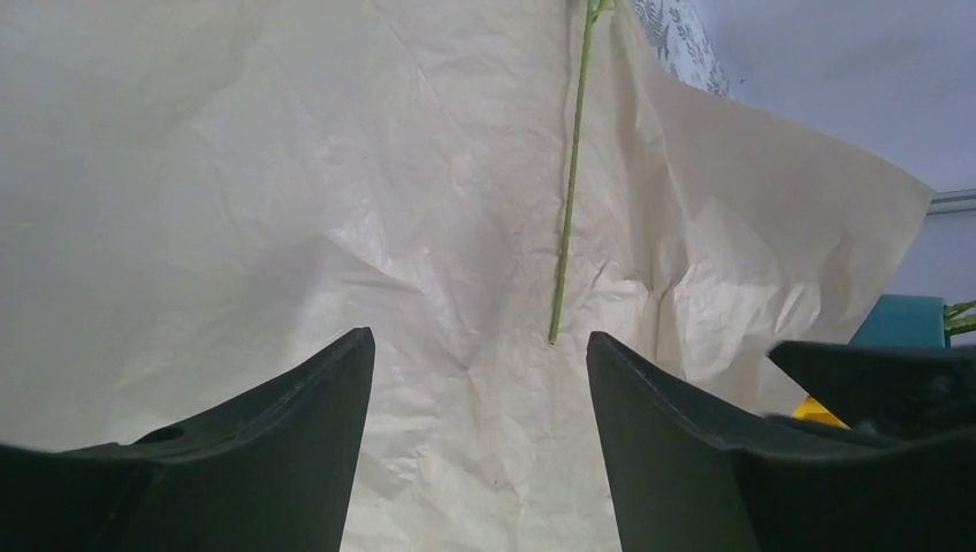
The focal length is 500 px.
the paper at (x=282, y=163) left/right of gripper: left
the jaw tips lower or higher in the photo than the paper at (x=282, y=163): lower
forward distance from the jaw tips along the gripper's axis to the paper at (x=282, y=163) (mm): 109
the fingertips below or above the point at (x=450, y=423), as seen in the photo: above
